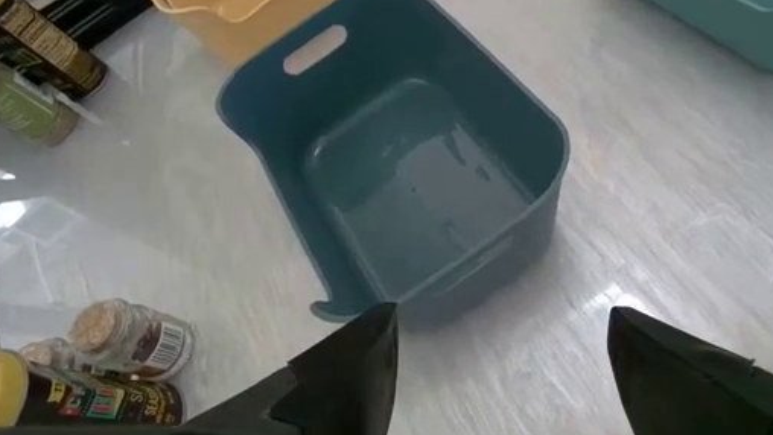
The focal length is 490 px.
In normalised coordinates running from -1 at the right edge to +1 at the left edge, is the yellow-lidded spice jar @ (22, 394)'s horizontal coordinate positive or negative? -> Positive.
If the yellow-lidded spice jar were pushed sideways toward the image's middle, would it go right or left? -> Right.
